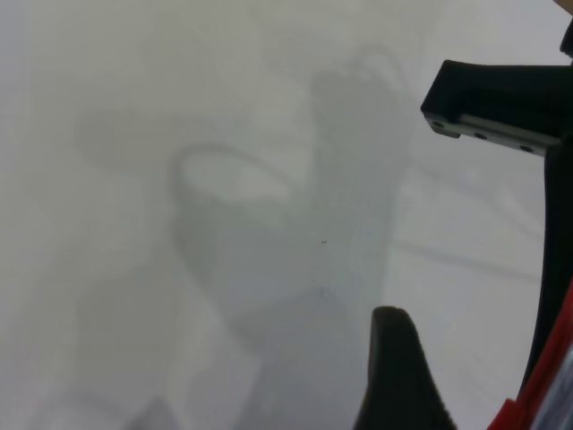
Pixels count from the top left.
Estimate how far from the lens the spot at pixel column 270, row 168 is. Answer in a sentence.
The distance between the lens and the spot at pixel column 270, row 168 is 28.9 centimetres.
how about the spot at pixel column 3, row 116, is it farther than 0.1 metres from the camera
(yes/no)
yes
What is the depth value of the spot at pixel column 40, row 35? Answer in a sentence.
The spot at pixel column 40, row 35 is at a depth of 25.9 centimetres.
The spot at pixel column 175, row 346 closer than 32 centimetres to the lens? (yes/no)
yes
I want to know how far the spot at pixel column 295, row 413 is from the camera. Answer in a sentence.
The depth of the spot at pixel column 295, row 413 is 23.4 centimetres.
